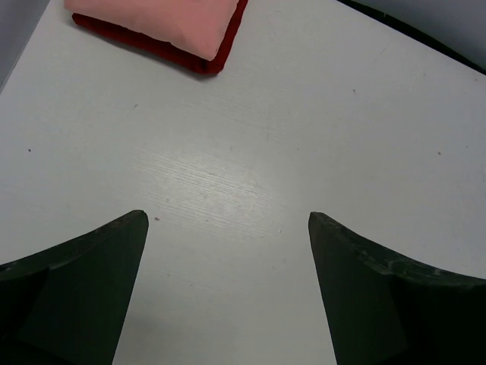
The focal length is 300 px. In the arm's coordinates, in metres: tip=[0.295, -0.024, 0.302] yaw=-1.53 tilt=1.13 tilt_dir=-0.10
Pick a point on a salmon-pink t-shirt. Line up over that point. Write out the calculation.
Salmon-pink t-shirt: pixel (193, 26)
Where the gripper would land: (177, 240)
Offset right in the image ≈ 0.000 m
Offset up in the image ≈ 0.281 m
Image right, in the arm's axes = (cos(yaw), sin(yaw)) = (cos(-1.53), sin(-1.53)) = (0.041, -0.999)
Image up, in the arm's axes = (-sin(yaw), cos(yaw)) = (0.999, 0.041)
Move = offset right * image right + offset up * image up = 0.000 * (0.041, -0.999) + 0.281 * (0.999, 0.041) = (0.281, 0.012) m
Target = tip + move = (0.295, -0.024) + (0.281, 0.012) = (0.576, -0.012) m
Length of the move = sqrt(0.281^2 + 0.012^2) = 0.281 m
Lined up before moving (within 0.02 m)? 0.281 >= 0.02, so no
